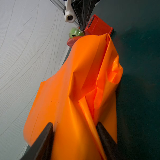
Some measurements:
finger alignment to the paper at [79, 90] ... 0 inches right / 2 inches up.
